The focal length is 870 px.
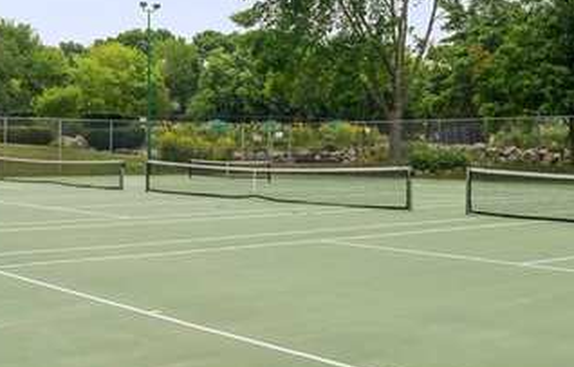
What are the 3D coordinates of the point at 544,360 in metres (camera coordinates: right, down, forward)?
(1.80, 1.24, 6.08)

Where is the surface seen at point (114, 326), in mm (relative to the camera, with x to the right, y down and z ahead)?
(-1434, 1188, 7418)

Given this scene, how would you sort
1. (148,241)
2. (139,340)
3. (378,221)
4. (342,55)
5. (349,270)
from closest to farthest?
1. (139,340)
2. (349,270)
3. (148,241)
4. (378,221)
5. (342,55)

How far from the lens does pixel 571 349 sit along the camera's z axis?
642 centimetres

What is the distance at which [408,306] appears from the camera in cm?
827

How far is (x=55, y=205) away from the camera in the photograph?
21814mm

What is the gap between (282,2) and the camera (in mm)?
45033

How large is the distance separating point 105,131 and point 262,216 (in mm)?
36405

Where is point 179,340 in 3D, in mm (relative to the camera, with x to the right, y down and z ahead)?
(-823, 1207, 6816)

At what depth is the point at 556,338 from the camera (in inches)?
268

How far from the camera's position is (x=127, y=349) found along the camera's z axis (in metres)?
6.54

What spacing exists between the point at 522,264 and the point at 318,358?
5656 millimetres

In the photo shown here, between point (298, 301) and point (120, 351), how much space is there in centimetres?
247

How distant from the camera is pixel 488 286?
9.41 metres

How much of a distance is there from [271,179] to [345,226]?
18.6 m

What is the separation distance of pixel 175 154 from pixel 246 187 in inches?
666

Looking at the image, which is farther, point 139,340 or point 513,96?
point 513,96

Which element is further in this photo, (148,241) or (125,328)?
(148,241)

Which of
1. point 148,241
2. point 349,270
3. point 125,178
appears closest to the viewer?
point 349,270

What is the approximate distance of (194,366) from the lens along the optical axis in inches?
237

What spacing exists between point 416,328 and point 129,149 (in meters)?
48.3

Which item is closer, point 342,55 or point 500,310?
point 500,310

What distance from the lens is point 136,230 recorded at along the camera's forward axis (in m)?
15.6
